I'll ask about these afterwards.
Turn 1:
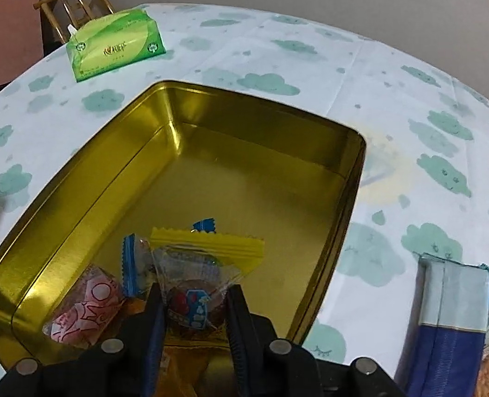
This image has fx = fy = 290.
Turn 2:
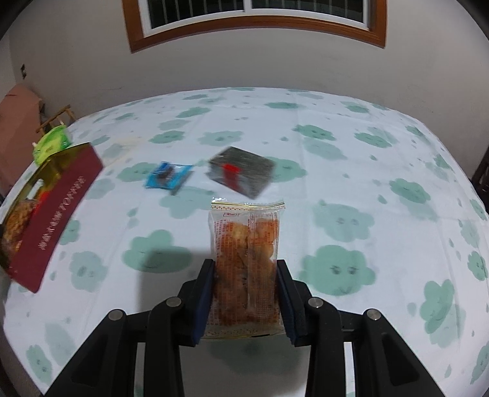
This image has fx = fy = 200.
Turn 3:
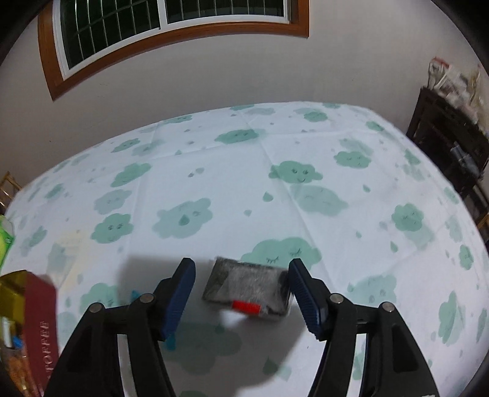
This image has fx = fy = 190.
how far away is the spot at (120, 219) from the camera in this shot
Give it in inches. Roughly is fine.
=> 8
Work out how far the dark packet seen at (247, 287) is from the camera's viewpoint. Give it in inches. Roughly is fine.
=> 5
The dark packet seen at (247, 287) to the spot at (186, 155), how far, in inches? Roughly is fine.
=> 8
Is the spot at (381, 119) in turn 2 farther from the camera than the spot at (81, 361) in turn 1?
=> yep
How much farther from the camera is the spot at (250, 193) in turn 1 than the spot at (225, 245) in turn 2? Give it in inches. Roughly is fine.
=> 4
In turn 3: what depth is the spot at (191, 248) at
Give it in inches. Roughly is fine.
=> 7
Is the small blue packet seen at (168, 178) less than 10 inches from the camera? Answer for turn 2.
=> yep
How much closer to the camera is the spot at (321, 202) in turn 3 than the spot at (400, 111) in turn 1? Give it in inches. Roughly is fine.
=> 4
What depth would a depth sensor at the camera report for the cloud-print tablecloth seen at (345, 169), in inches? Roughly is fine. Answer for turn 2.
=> 9
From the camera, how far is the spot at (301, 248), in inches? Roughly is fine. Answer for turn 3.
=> 6
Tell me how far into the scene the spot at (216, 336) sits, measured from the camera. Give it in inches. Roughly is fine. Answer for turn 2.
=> 3
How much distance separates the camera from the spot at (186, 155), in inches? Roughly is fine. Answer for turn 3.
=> 10
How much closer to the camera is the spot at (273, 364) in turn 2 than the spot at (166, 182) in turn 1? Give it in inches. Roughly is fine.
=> 5
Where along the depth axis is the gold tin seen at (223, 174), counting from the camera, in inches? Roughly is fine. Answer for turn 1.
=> 9
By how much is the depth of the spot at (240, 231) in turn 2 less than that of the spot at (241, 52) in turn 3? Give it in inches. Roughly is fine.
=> 23
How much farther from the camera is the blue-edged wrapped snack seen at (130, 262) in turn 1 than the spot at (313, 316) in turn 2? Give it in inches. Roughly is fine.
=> 4
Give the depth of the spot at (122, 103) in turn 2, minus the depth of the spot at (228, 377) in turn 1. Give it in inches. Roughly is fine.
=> 40
